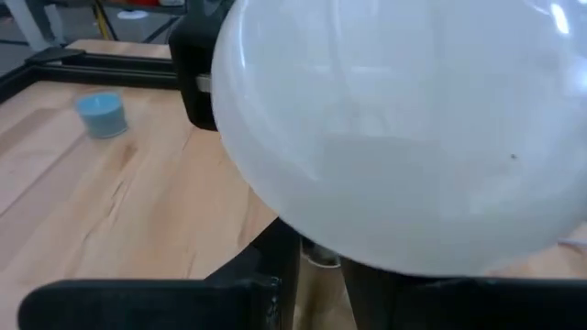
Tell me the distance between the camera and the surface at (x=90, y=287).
34 millimetres

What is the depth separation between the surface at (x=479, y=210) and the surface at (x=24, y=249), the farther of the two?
180 millimetres

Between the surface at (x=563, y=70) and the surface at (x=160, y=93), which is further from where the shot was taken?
The surface at (x=160, y=93)

